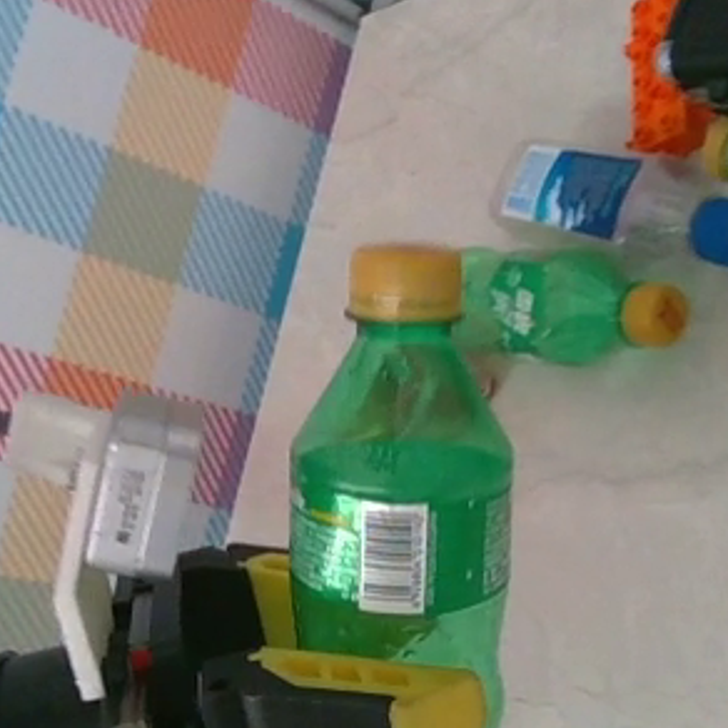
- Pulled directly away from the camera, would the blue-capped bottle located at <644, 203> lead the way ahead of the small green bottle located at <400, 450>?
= yes
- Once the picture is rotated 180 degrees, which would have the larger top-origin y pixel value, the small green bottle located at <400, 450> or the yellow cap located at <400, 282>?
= the yellow cap
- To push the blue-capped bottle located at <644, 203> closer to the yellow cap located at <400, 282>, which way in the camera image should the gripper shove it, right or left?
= left
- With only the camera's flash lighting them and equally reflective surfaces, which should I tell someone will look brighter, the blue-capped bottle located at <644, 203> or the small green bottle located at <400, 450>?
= the small green bottle
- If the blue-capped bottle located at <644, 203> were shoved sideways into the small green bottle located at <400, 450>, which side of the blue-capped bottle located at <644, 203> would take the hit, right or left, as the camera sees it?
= left
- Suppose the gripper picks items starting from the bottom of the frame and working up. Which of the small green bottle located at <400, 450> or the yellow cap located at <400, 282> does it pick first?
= the small green bottle
